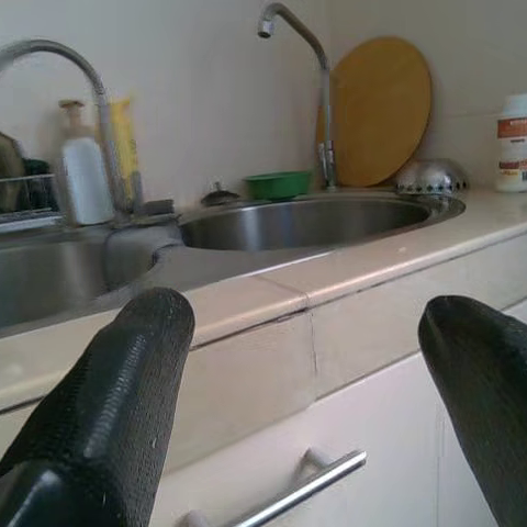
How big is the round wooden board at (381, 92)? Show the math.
Actual size ≈ 28.1 cm
Opposite edges: (378, 38), (387, 179)
Size in the image = √((387 - 378)² + (179 - 38)²) = 141 px
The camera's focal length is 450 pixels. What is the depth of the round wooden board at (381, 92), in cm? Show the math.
Distance = focal length × actual size / size in the image = 450 × 28.1 / 141 = 89.7 cm
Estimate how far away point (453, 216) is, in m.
0.533
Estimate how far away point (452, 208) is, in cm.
59.5
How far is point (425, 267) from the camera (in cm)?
37.6
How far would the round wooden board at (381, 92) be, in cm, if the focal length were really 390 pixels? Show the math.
Distance = focal length × actual size / size in the image = 390 × 28.1 / 141 = 77.7 cm
